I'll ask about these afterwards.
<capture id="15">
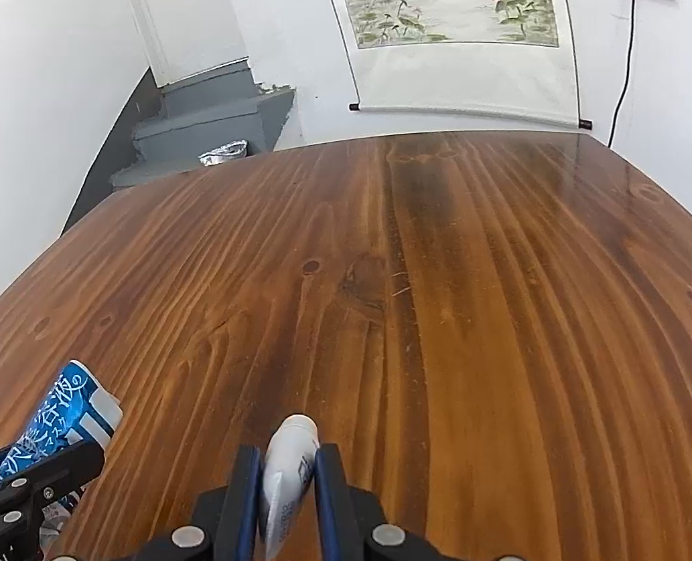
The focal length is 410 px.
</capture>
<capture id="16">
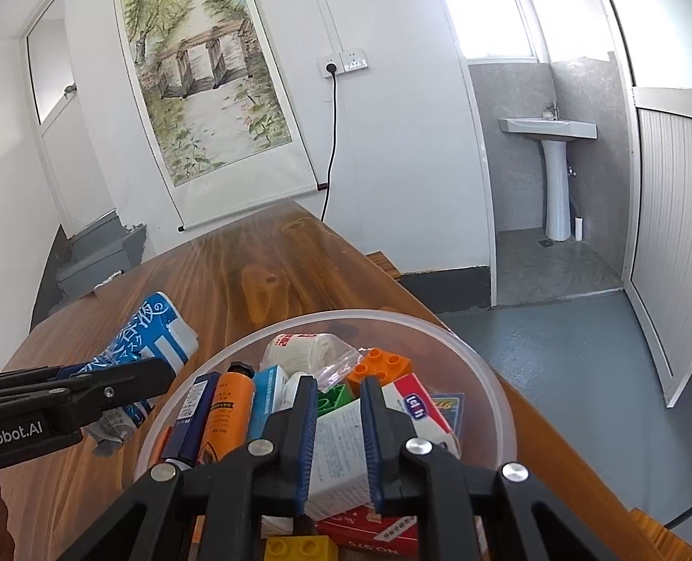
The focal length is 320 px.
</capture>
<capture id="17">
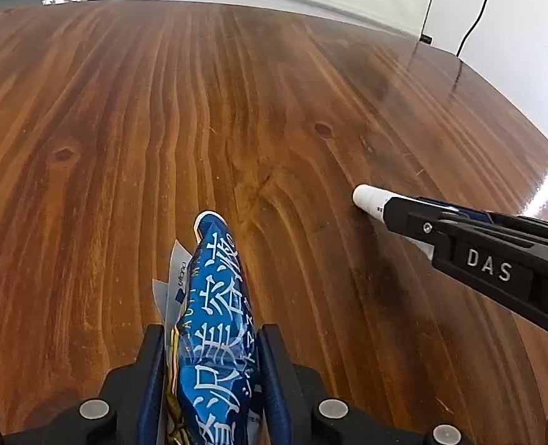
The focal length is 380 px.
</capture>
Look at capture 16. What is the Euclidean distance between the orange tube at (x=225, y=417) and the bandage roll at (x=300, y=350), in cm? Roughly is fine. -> Somewhere around 7 centimetres.
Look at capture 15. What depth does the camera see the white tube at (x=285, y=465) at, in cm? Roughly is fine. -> The depth is 11 centimetres.
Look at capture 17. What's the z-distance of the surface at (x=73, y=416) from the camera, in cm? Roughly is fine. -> The depth is 7 centimetres.
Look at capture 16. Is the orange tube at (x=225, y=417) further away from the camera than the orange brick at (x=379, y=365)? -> No.
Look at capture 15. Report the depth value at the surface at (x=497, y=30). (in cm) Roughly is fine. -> 96 centimetres from the camera.
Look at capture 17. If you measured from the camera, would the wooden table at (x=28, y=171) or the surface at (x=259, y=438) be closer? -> The surface at (x=259, y=438), by the look of it.
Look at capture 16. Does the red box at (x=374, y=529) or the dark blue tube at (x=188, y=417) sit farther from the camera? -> Farther: the dark blue tube
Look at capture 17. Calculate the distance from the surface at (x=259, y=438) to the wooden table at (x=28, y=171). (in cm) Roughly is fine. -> They're about 22 centimetres apart.
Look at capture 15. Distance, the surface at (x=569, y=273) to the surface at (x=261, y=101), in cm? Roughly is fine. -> It comes to 135 centimetres.
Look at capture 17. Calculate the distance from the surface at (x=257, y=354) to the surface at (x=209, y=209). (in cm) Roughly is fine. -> Roughly 13 centimetres in a straight line.
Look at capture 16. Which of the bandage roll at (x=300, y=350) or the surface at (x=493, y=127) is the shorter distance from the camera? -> It looks like the bandage roll at (x=300, y=350) is nearer.
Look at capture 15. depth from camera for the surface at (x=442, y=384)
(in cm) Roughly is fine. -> I'd estimate 23 centimetres.
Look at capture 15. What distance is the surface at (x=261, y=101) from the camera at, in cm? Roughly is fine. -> I'd say 139 centimetres.
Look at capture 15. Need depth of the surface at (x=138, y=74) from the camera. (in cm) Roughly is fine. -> 178 centimetres.
